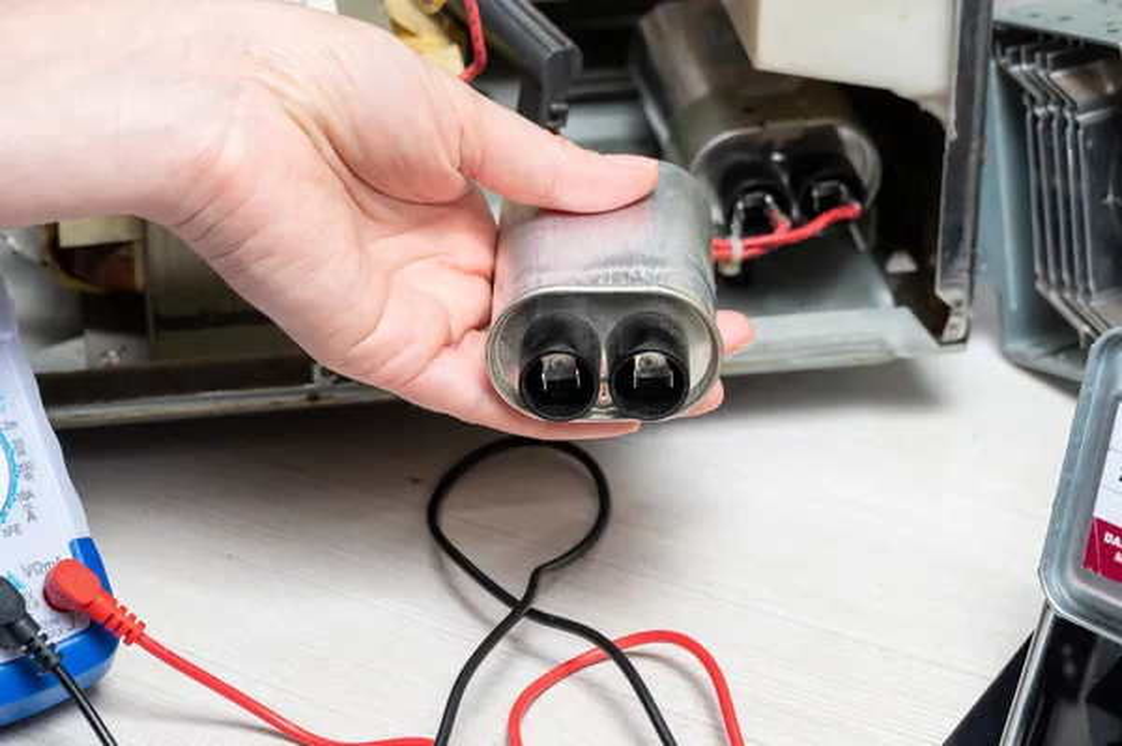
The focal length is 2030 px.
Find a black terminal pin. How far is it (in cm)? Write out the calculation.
Pixel: (649, 367)
Edge pixels: (644, 313), (653, 419)
Size in the image = √((653 − 644)² + (419 − 313)²) = 106 px
Real size ≈ 2.4 cm
Distance = focal length × real size / size in the image = 2030 × 2.4 / 106 = 46.0 cm
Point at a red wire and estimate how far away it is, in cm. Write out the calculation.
Pixel: (786, 234)
Edge pixels: (713, 257), (861, 210)
Size in the image = √((861 − 713)² + (257 − 210)²) = 155 px
Real size ≈ 4.3 cm
Distance = focal length × real size / size in the image = 2030 × 4.3 / 155 = 56.3 cm
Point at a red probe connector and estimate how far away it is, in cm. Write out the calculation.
Pixel: (90, 601)
Edge pixels: (51, 573), (143, 636)
Size in the image = √((143 − 51)² + (636 − 573)²) = 112 px
Real size ≈ 2.6 cm
Distance = focal length × real size / size in the image = 2030 × 2.6 / 112 = 47.1 cm
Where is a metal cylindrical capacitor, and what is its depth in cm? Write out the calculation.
Pixel: (612, 303)
Edge pixels: (507, 401), (709, 212)
Size in the image = √((709 − 507)² + (401 − 212)²) = 277 px
Real size ≈ 6.4 cm
Distance = focal length × real size / size in the image = 2030 × 6.4 / 277 = 46.9 cm
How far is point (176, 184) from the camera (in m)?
0.461
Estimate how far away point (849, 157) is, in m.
0.586
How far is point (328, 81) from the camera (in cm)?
48.0
